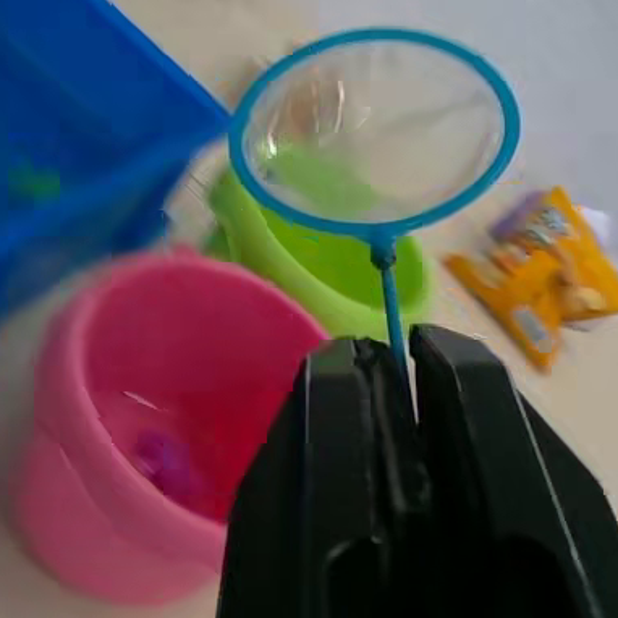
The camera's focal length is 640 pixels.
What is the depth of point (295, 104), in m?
0.181
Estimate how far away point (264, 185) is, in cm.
17.0
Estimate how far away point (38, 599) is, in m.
0.225
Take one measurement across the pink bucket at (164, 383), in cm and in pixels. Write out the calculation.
True span ~ 12.7 cm
Opposite edges: (72, 585), (220, 262)
Span in pixels = sqrt((220 - 72)**2 + (585 - 262)**2) = 355 px
